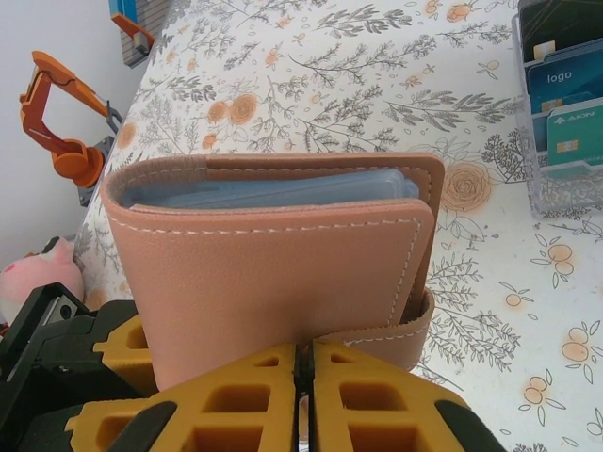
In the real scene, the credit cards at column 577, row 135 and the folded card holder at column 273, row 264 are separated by 0.231 m, point to point.
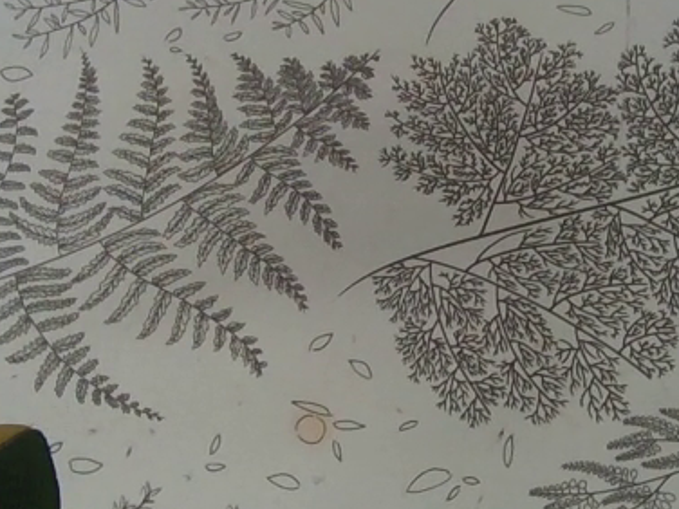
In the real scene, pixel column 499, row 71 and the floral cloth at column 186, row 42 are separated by 0.088 m, point to point.
